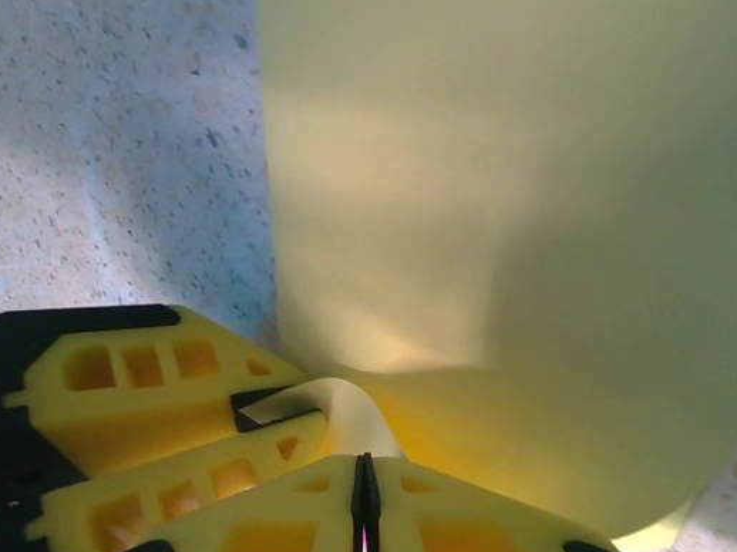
the paper at (x=511, y=214) camera distance	3.6 inches
the point at (x=108, y=236) camera distance	7.7 inches
the point at (x=535, y=410) camera distance	3.9 inches
the point at (x=507, y=53) camera distance	3.3 inches
the point at (x=515, y=549) camera distance	2.4 inches
the point at (x=576, y=403) camera distance	3.7 inches
